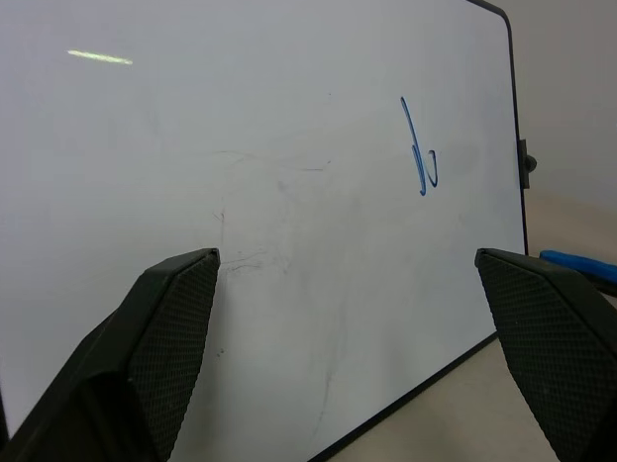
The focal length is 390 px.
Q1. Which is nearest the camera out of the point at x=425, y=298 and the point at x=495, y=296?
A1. The closer one is the point at x=495, y=296.

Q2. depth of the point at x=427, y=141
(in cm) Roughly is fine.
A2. Close to 20 centimetres.

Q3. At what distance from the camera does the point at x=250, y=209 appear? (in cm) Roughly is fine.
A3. Depth: 13 centimetres.

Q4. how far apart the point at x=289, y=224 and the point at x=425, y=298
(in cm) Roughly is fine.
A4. Estimated: 9 centimetres.

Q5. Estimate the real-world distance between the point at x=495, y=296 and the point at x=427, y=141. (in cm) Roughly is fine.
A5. Roughly 12 centimetres.

